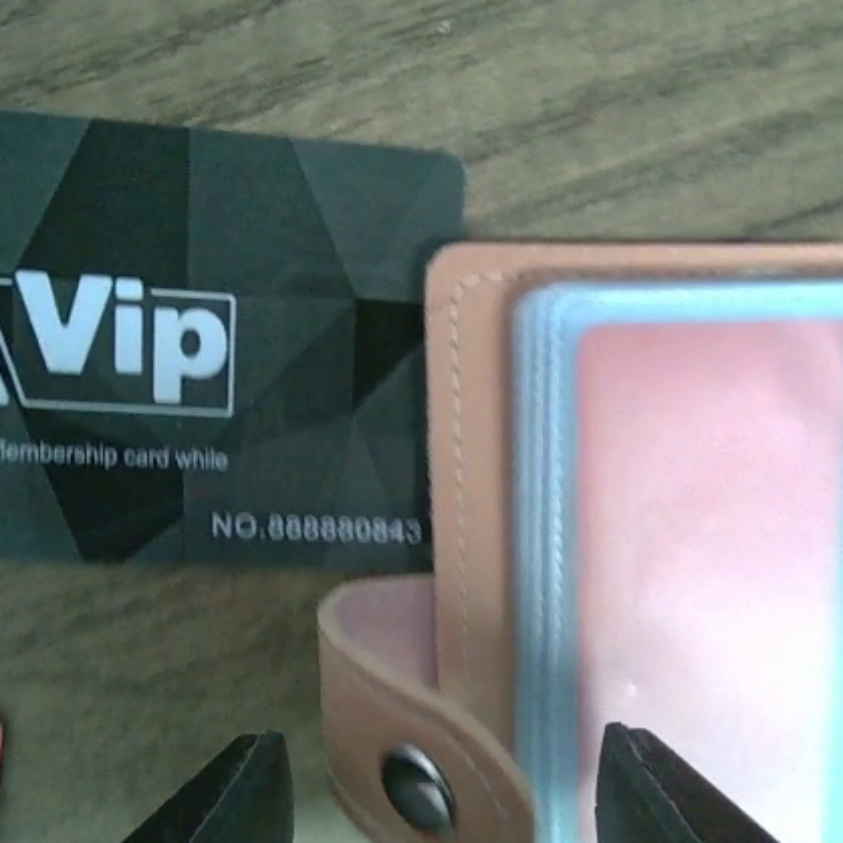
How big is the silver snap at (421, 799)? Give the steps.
Actual size ~ 1.1 cm
Edges: (397, 751), (440, 836)
Size in the image = sqrt((440 - 397)**2 + (836 - 751)**2) = 95 px
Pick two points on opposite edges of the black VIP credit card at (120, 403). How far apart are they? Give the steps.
Actual size ~ 5.3 cm
Edges: (117, 560), (126, 124)
Size in the image = sqrt((126 - 117)**2 + (560 - 124)**2) = 436 px
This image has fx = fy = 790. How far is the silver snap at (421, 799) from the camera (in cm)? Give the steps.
Depth = focal length * actual size / size in the image = 790 * 1.1 / 95 = 9.1 cm
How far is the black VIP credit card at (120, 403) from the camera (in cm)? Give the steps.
Depth = focal length * actual size / size in the image = 790 * 5.3 / 436 = 9.6 cm
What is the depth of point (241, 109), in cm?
9.5
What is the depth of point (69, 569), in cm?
10.1
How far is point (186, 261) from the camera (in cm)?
9.6
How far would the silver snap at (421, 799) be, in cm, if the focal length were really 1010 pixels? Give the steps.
Depth = focal length * actual size / size in the image = 1010 * 1.1 / 95 = 11.7 cm
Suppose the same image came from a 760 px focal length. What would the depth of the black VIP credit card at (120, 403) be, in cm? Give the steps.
Depth = focal length * actual size / size in the image = 760 * 5.3 / 436 = 9.2 cm
